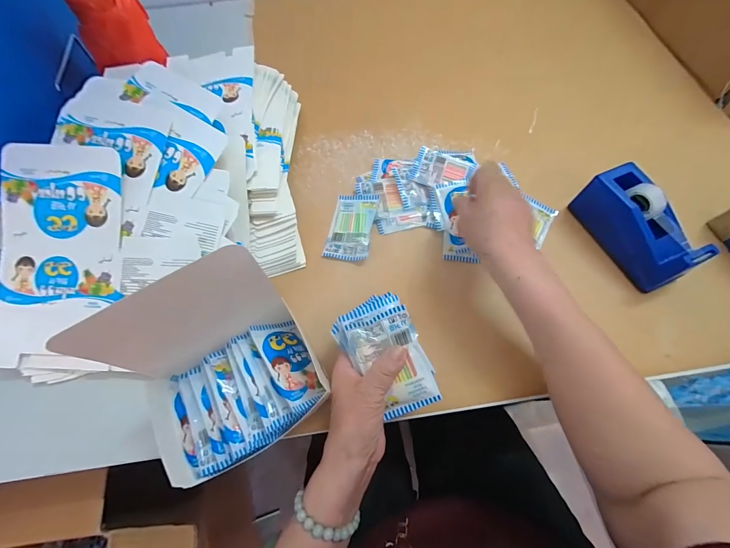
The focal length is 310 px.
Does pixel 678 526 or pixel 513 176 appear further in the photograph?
pixel 513 176

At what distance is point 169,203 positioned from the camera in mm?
379

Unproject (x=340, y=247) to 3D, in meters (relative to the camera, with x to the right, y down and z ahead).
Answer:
(-0.033, -0.036, 0.437)

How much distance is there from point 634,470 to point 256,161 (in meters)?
0.501

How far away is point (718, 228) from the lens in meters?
0.423

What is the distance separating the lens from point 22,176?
378 millimetres

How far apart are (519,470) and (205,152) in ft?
2.156

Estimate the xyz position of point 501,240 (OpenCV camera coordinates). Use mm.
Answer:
(132, -33, 302)

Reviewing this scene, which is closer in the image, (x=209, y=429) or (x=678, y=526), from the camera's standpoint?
(x=678, y=526)

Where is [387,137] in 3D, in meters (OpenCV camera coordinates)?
(0.037, -0.228, 0.524)

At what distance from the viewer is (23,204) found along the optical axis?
0.373m

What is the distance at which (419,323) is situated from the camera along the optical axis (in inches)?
16.72

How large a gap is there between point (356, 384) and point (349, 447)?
5.3 centimetres

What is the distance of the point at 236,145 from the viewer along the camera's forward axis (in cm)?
40.1

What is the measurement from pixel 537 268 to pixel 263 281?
25.7 centimetres

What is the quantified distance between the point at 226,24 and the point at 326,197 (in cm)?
59.4

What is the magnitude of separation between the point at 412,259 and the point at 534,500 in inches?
16.59

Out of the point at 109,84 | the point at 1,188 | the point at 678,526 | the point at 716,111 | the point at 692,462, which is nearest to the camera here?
the point at 678,526

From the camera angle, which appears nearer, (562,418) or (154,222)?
(562,418)

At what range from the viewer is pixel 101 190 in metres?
0.373

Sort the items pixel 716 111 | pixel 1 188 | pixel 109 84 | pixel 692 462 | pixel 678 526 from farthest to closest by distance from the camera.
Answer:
pixel 716 111
pixel 109 84
pixel 1 188
pixel 692 462
pixel 678 526

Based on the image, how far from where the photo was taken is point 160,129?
1.282 ft

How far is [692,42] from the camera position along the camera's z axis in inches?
22.60
